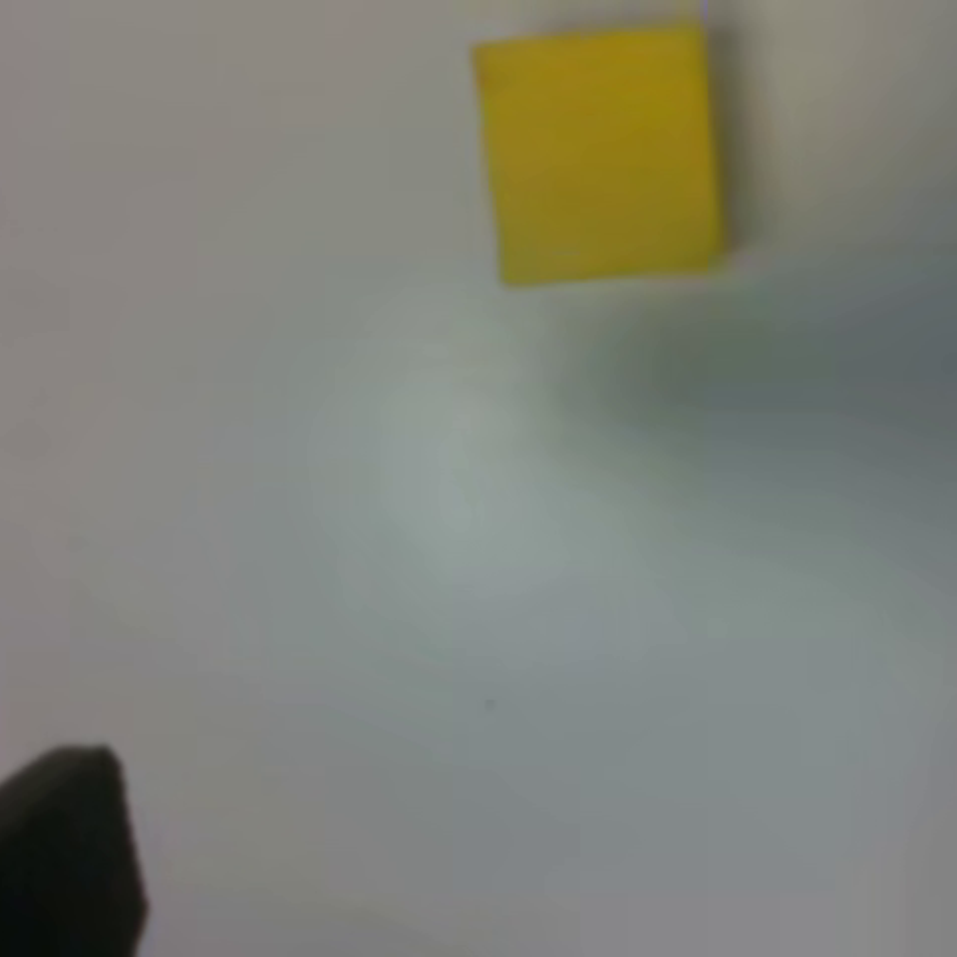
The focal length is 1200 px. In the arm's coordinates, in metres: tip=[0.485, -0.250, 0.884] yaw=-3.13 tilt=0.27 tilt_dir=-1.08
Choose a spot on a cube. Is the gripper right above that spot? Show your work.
Cube: pixel (597, 150)
Where the gripper would land: (681, 532)
Offset right in the picture ≈ -0.014 m
Offset up in the picture ≈ 0.075 m
Picture right, in the arm's axes = (cos(yaw), sin(yaw)) = (cos(-3.13), sin(-3.13)) = (-1.000, -0.012)
Picture up, in the arm's axes = (-sin(yaw), cos(yaw)) = (0.012, -1.000)
Move = offset right × picture right + offset up × picture up = -0.014 × (-1.000, -0.012) + 0.075 × (0.012, -1.000) = (0.015, -0.075) m
New position = tip + move = (0.485, -0.250) + (0.015, -0.075) = (0.500, -0.325) m
Distance to move = √(0.015² + (-0.075)²) = 0.076 m
Lined up (within 0.02 m)? 0.076 ≥ 0.02, so no
